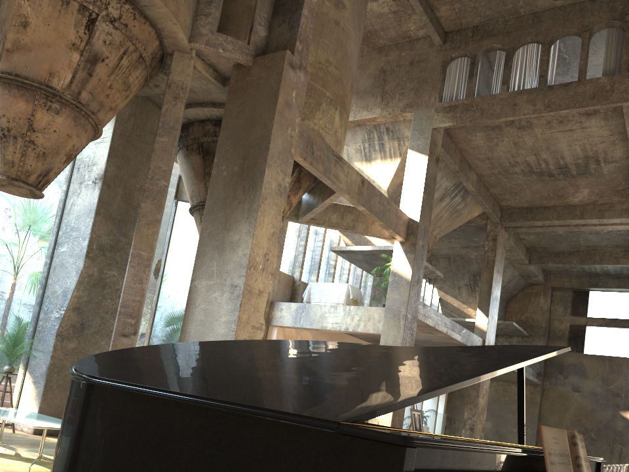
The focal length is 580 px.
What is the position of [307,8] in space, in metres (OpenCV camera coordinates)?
(-0.11, -3.56, 9.70)

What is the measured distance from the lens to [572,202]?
20059 mm

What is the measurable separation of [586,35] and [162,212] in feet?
35.9

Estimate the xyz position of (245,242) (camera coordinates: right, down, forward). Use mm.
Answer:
(-1006, 95, 8440)

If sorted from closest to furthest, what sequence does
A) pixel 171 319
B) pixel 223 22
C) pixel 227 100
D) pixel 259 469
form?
pixel 259 469
pixel 227 100
pixel 223 22
pixel 171 319

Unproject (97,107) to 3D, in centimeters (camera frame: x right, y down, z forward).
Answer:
(-319, -187, 880)

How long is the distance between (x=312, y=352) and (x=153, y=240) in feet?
24.3

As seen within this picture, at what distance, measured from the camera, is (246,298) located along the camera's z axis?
821 centimetres

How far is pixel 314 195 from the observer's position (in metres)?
13.8

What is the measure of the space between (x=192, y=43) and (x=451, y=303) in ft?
70.3

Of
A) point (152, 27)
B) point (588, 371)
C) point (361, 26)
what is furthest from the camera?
point (588, 371)

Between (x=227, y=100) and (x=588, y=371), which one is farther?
(x=588, y=371)

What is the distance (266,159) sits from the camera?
344 inches

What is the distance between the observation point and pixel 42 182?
8592mm

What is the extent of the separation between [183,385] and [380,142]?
16.5 metres

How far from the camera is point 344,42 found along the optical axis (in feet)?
41.2

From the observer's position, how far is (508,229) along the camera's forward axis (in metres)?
22.0

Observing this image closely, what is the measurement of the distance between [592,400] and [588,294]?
5.10m

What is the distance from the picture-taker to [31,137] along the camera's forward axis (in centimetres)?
825

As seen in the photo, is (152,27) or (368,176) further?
(368,176)

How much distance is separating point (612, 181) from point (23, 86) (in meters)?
16.4

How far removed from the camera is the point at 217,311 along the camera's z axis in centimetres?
832

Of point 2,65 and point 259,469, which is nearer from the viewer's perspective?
point 259,469
